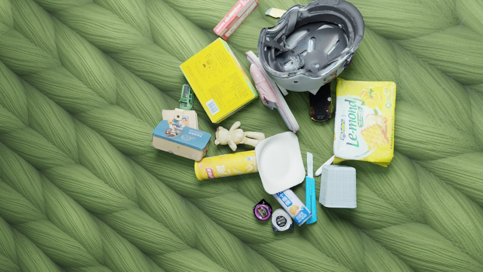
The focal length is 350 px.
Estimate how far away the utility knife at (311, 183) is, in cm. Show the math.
Opposite edges: (309, 152), (311, 223)
Physical size across the line of sight ≈ 21.4 cm
Size in pixels = √((311 − 309)² + (223 − 152)²) = 71 px
Distance from the camera = focal length × physical size / size in pixels = 350 × 21.4 / 71 = 105.5 cm
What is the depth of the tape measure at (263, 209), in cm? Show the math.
Opposite edges: (255, 217), (270, 204)
Physical size across the line of sight ≈ 5.9 cm
Size in pixels = √((270 − 255)² + (217 − 204)²) = 20 px
Distance from the camera = focal length × physical size / size in pixels = 350 × 5.9 / 20 = 103.2 cm
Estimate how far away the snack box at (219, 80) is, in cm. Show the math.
Opposite edges: (199, 51), (237, 111)
Physical size across the line of sight ≈ 21.7 cm
Size in pixels = √((237 − 199)² + (111 − 51)²) = 71 px
Distance from the camera = focal length × physical size / size in pixels = 350 × 21.7 / 71 = 107.0 cm
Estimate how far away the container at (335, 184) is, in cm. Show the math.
Opposite edges: (337, 164), (337, 207)
Physical size across the line of sight ≈ 12.3 cm
Size in pixels = 207 − 164 = 43 px
Distance from the camera = focal length × physical size / size in pixels = 350 × 12.3 / 43 = 100.1 cm
